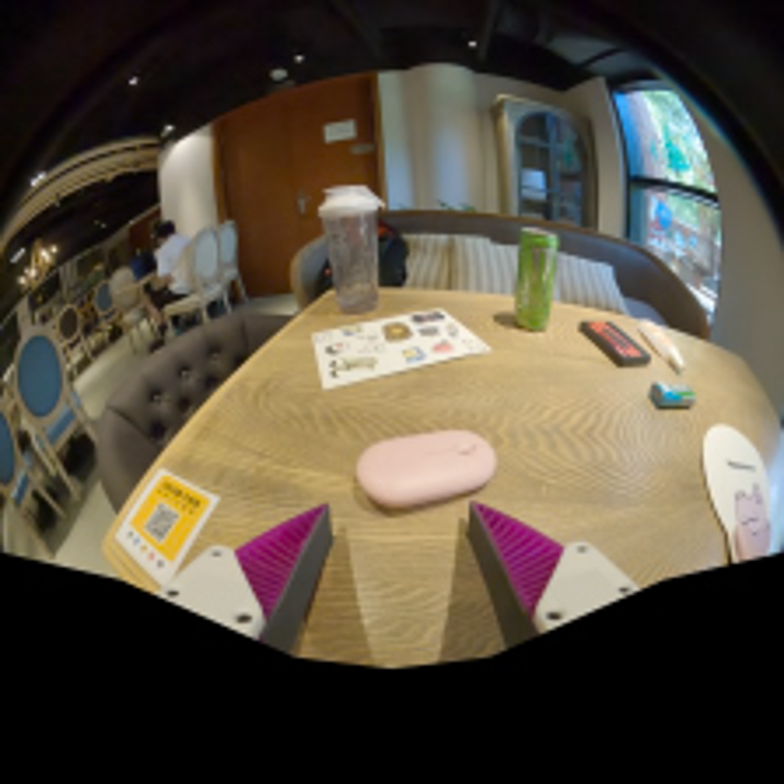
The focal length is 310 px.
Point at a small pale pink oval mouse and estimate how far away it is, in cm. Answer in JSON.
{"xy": [404, 470], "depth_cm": 21.6}
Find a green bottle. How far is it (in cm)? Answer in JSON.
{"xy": [537, 264], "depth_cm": 36.6}
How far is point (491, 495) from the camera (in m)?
0.212
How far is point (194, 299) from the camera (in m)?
2.075
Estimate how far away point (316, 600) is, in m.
0.154
